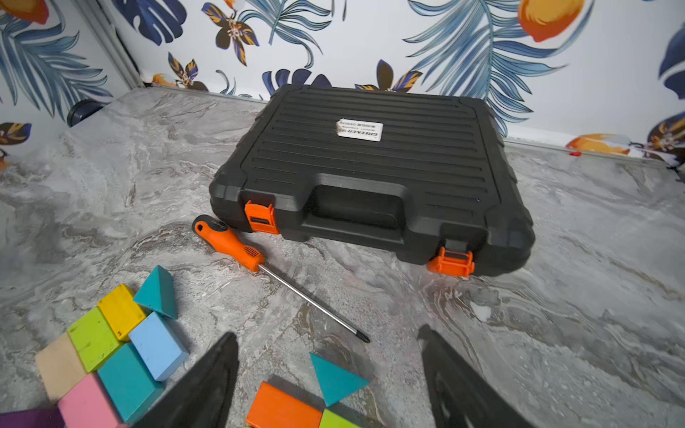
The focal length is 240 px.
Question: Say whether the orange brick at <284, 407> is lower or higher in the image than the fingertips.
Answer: lower

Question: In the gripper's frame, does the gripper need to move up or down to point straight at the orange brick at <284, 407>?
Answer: down

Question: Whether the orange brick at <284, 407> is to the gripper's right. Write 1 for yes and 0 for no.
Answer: 0

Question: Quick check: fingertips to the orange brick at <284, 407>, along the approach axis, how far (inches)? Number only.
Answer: 2.0

